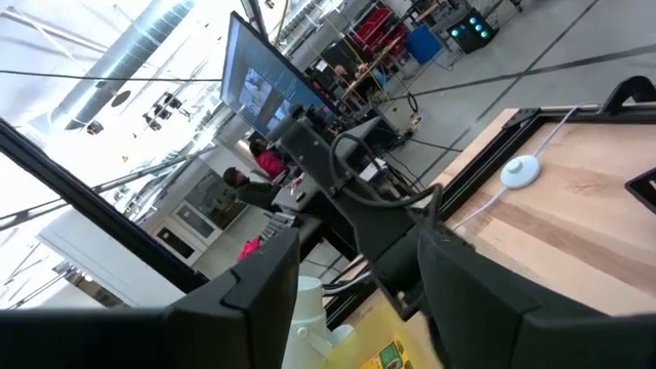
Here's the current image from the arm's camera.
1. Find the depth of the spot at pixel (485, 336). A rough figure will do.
7 cm
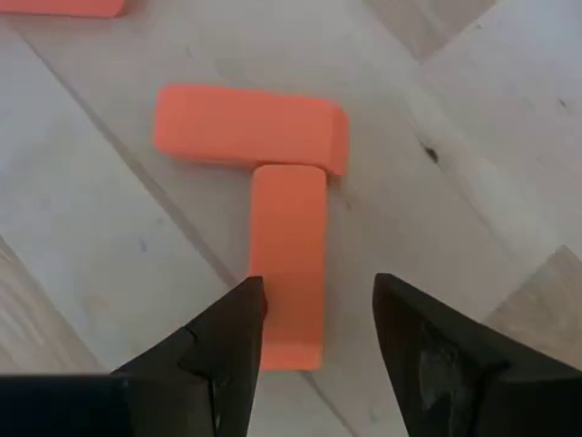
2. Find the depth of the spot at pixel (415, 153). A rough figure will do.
13 cm
